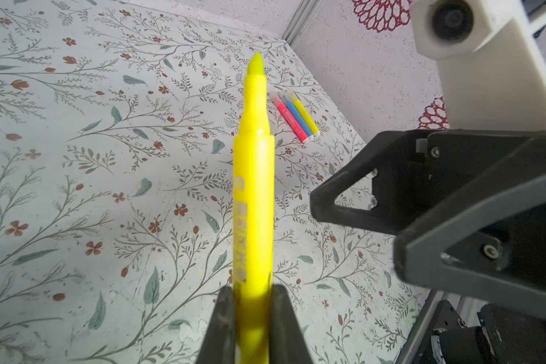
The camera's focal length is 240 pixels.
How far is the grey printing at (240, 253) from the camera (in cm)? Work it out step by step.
True size ≈ 2.6 cm
Edges: (240, 281), (241, 202)
Size in pixels = sqrt((241 - 240)^2 + (281 - 202)^2) = 79 px
Distance = focal length * true size / size in pixels = 240 * 2.6 / 79 = 7.9 cm
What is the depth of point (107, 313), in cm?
21.3
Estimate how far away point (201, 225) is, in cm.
30.1
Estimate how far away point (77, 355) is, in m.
0.191
